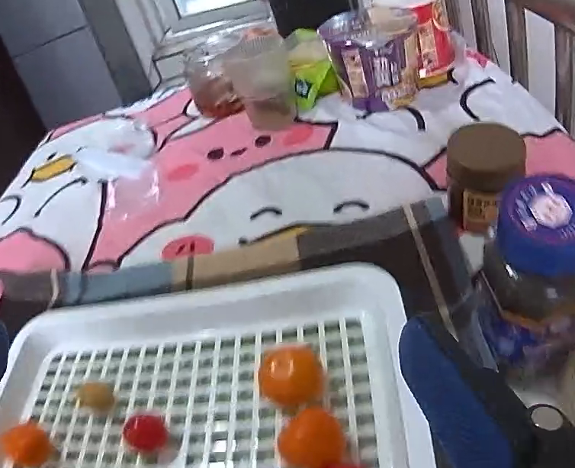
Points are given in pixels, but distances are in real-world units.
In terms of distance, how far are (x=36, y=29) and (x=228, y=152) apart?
2024 mm

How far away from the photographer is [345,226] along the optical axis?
1.407 ft

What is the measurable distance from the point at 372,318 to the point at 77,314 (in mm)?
243

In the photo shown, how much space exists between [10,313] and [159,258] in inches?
7.06

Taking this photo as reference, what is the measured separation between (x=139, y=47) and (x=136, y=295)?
2.626 m

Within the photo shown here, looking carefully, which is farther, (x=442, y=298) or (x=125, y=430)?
(x=442, y=298)

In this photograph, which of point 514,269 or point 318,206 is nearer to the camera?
point 514,269

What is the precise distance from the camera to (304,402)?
0.287 m

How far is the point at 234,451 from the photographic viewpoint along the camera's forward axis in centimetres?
27.8

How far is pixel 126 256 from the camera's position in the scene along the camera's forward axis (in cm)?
48.2

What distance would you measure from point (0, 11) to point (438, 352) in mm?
2582

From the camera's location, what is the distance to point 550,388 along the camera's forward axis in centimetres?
25.9

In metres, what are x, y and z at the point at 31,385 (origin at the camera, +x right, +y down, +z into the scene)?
(-0.210, 0.136, 0.343)

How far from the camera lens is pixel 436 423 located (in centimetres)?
9.5

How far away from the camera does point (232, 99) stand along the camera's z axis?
66.8cm

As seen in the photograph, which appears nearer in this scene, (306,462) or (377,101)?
(306,462)

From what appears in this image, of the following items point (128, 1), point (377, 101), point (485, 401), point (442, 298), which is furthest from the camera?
point (128, 1)

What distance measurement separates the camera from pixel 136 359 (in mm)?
352

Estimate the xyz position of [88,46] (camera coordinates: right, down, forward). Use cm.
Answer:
(-98.0, -93.6, 206.6)

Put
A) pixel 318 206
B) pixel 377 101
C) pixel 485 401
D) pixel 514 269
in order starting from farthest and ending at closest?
pixel 377 101
pixel 318 206
pixel 514 269
pixel 485 401

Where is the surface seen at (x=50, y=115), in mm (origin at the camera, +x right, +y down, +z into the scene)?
(-1294, -642, 2286)

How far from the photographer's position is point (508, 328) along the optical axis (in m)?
0.248

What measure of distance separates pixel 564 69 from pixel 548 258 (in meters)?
0.399
